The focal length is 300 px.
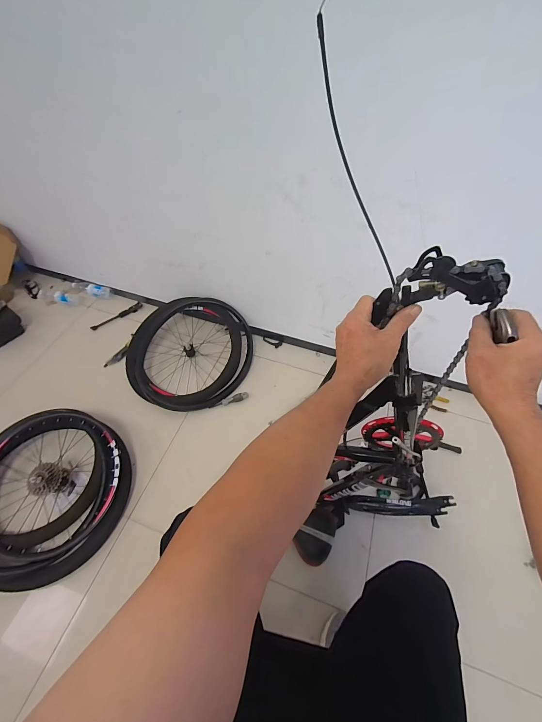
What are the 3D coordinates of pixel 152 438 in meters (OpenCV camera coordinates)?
(-0.469, 0.308, 1.181)

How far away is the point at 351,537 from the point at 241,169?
1255 mm

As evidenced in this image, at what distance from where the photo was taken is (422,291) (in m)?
0.384

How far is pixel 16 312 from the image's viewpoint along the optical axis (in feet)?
4.947

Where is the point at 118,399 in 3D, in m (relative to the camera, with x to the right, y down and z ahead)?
(-0.630, 0.157, 1.231)

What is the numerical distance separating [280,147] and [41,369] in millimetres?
1465

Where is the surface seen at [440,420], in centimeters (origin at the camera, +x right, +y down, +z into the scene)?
(70.7, 24.7, 124.3)

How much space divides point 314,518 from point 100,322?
1.380m

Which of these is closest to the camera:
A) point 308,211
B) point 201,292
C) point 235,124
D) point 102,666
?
point 102,666

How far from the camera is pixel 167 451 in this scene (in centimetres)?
118.5

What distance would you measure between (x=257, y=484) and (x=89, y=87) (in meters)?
1.297

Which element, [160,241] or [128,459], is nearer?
[128,459]

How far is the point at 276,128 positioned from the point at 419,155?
40.3 centimetres

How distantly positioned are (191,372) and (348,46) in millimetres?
1169

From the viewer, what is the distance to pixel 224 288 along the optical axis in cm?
139.8

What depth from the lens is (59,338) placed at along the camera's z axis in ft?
5.004

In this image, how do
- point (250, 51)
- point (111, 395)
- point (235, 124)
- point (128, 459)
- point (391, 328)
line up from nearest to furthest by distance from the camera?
point (391, 328), point (250, 51), point (235, 124), point (128, 459), point (111, 395)

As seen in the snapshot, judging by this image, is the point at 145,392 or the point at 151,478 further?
the point at 145,392

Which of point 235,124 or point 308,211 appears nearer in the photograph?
point 235,124

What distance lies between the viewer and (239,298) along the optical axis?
141.2cm

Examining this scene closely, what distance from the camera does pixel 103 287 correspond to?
1647 millimetres

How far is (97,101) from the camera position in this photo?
96.0 centimetres

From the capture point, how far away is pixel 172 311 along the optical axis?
142.8 cm
